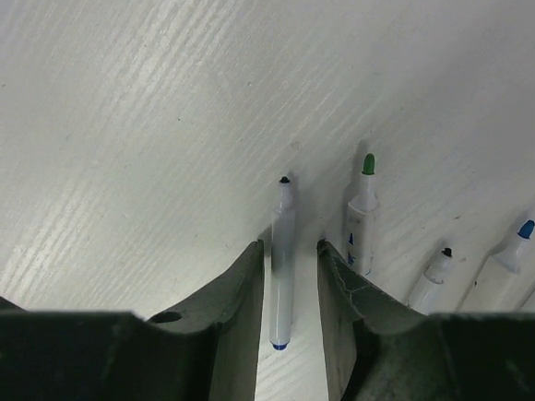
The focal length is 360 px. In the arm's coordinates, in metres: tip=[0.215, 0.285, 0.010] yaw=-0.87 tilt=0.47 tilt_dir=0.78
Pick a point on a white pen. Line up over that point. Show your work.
White pen: pixel (283, 215)
Spot straight below the gripper: (290, 245)
Error right in the image ≈ -0.003 m
Error up in the image ≈ 0.015 m
Image right, in the arm's axes = (cos(yaw), sin(yaw)) = (cos(-0.87), sin(-0.87)) = (0.645, -0.764)
Image up, in the arm's axes = (-sin(yaw), cos(yaw)) = (0.764, 0.645)
Move = error right × image right + error up × image up = -0.003 × (0.645, -0.764) + 0.015 × (0.764, 0.645) = (0.010, 0.012) m
Target = tip + move = (0.215, 0.285) + (0.010, 0.012) = (0.225, 0.297) m
Distance to move = √(0.010² + 0.012²) = 0.016 m
Already lined up (within 0.02 m)? 0.016 < 0.02, so yes
